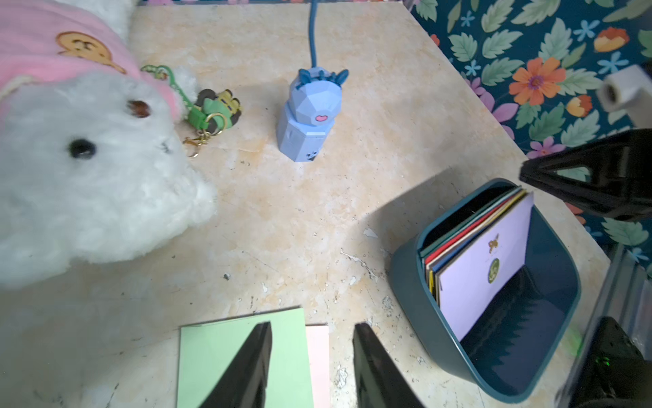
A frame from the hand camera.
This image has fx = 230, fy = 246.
Query: Please state the horizontal and vertical adjustment that aligns the gripper's axis with the pink envelope at pixel (317, 360). Use a full sentence.
Result: For the TCP to aim directly at the pink envelope at pixel (317, 360), the required in-plane correction is 2 mm to the right and 139 mm down.
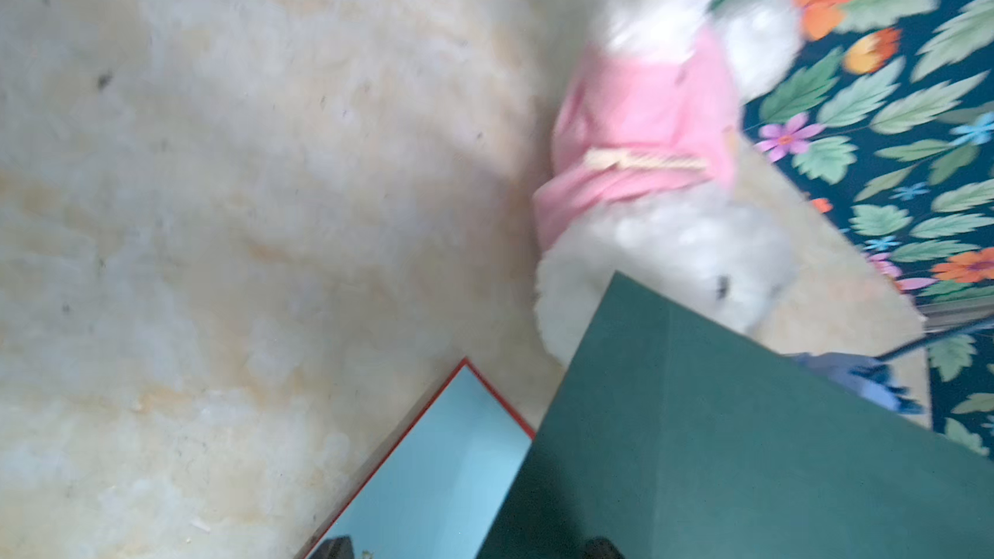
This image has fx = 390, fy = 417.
Query: Please state the horizontal and vertical adjustment that aligns the gripper's axis with the green envelope at pixel (749, 470). Use a full sentence.
Result: For the TCP to aim directly at the green envelope at pixel (749, 470), the required in-plane correction is 83 mm to the right and 2 mm up.
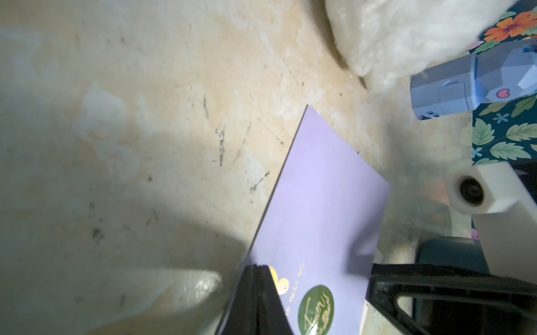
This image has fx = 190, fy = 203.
Query: Please state the horizontal and vertical adjustment that aligns the gripper's axis with the light-blue toy at pixel (453, 90). Use a full sentence.
Result: For the TCP to aim directly at the light-blue toy at pixel (453, 90), the required in-plane correction is 223 mm to the right and 66 mm up.
